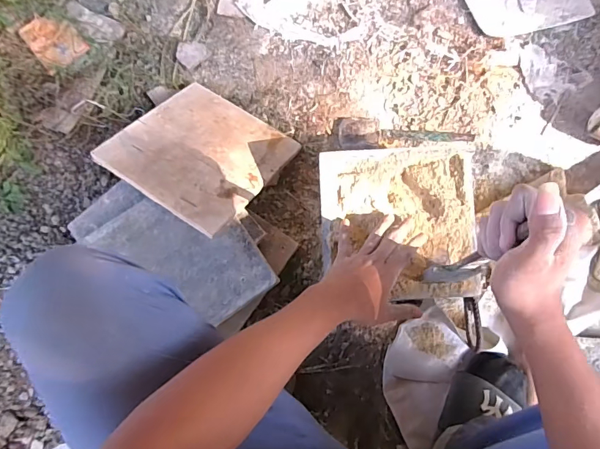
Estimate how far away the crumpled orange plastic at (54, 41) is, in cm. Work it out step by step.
Edges: (35, 17), (73, 64)
Real span ≈ 11.4 cm
Apparent span = √((73 − 35)² + (64 − 17)²) = 60 px
Focal length ≈ 410 px
Distance from the camera = focal length × real span ÷ apparent span = 410 × 11.4 ÷ 60 = 77.9 cm
